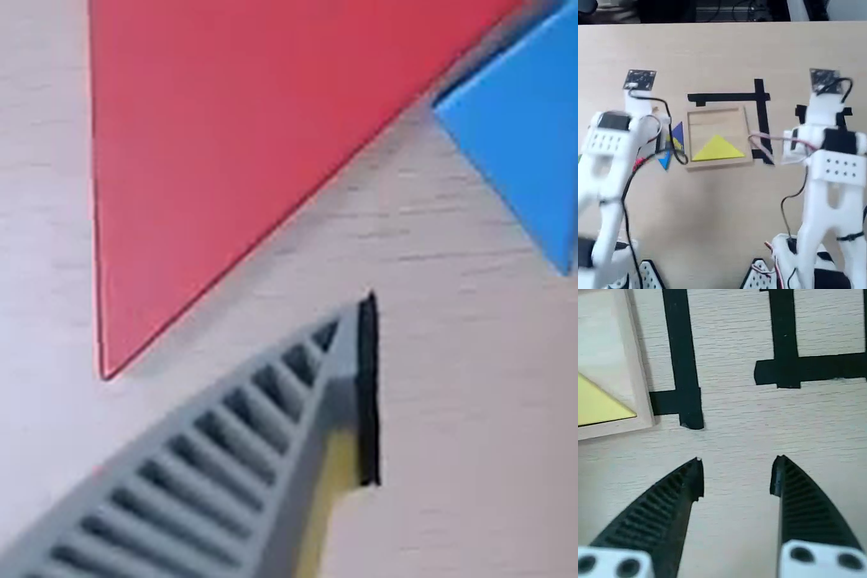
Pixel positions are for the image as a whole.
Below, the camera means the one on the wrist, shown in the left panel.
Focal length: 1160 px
Input: What's the spatial distance between the spot at <105, 177> and the light blue triangle @ <538, 116>?
Output: roughly 6.8 centimetres
Input: What is the depth value of the spot at <423, 182>?
Output: roughly 18.4 centimetres
Input: What's the depth of the big red triangle @ <243, 116> in this frame?
Output: roughly 17.9 centimetres
